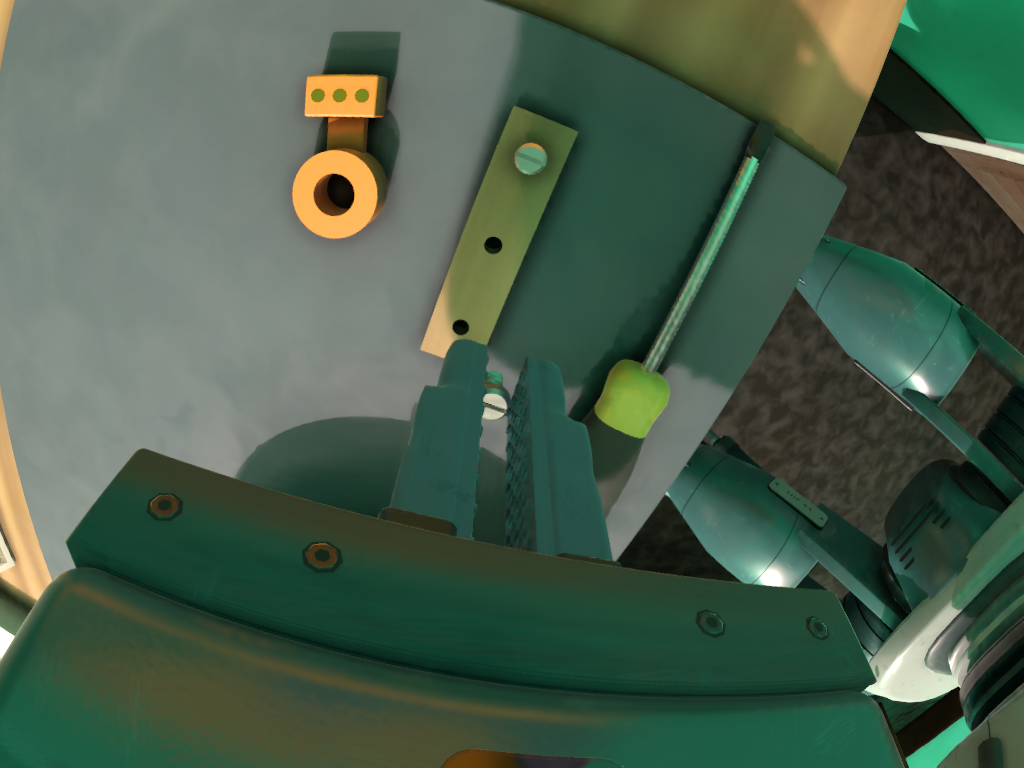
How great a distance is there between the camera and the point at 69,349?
0.216m

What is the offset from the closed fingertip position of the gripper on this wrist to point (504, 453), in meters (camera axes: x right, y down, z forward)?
(0.000, 0.033, 0.090)

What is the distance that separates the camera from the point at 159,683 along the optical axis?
35mm

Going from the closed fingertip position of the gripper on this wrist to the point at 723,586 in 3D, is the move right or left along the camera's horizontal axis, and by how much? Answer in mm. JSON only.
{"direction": "right", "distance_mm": 35}

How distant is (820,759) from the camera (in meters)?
0.045

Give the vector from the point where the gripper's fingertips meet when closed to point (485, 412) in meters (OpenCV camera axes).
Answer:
(-0.004, 0.010, 0.000)

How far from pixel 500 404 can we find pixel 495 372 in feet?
0.054

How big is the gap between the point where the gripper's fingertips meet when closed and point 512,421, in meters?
0.018

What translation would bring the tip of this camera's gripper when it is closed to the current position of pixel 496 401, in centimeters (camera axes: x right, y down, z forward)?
(0.0, 0.6, -0.2)

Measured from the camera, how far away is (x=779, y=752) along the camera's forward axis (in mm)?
46

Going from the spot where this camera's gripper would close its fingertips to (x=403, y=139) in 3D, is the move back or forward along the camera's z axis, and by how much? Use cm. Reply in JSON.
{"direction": "forward", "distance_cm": 2.4}

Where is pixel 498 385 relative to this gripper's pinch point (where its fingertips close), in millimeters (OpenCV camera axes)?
(0, 2, 0)

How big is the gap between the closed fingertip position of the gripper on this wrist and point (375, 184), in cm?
8.2

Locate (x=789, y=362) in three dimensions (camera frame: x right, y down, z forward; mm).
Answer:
(625, -48, 1085)

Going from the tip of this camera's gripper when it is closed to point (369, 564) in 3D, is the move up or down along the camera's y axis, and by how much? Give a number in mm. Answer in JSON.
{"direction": "down", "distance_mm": 22}

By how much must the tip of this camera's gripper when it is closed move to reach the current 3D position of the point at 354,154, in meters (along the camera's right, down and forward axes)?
(-0.050, -0.078, 0.014)

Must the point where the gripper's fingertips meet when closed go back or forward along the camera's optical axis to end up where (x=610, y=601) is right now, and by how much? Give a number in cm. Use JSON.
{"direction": "back", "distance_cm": 9.0}

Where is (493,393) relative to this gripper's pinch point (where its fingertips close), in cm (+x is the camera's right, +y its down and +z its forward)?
(-0.1, 0.4, -0.3)
